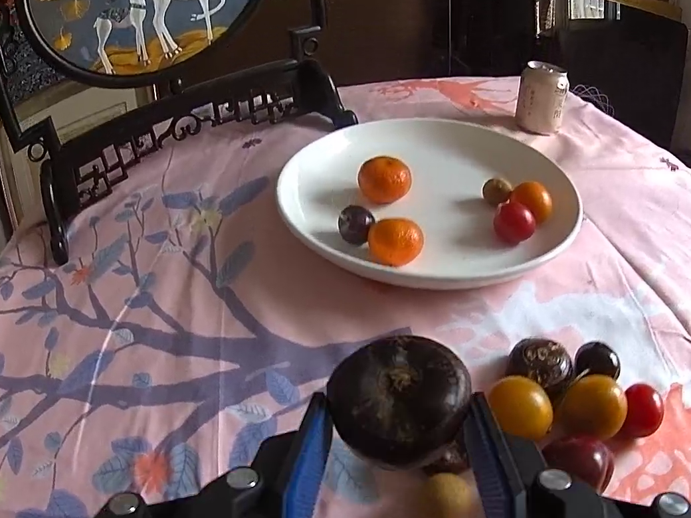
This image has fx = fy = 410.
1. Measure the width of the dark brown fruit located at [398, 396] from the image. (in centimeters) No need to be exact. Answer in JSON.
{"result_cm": 4}
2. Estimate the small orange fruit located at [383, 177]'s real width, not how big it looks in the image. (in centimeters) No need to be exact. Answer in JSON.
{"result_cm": 4}
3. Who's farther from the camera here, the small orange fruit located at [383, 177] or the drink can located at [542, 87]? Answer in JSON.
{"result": "drink can"}
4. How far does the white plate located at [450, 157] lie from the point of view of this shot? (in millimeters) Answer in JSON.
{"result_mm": 409}
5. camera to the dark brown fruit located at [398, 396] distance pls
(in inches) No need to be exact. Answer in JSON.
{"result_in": 4}
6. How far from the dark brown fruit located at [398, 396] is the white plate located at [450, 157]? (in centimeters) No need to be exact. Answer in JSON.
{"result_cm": 35}
